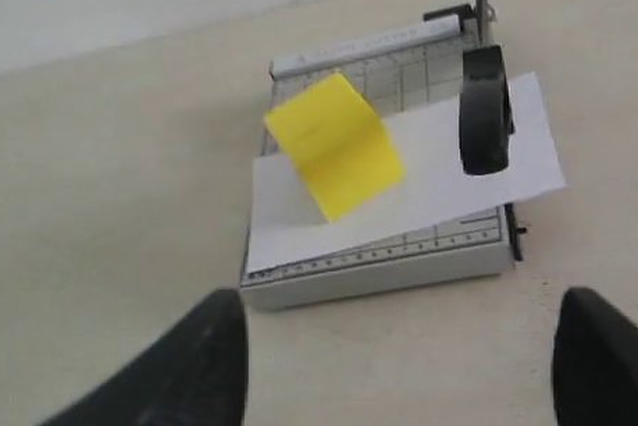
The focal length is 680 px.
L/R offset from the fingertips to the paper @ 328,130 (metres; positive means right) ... -0.04
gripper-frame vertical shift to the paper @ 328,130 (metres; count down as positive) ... 0.06
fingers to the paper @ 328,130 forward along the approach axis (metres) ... 0.30
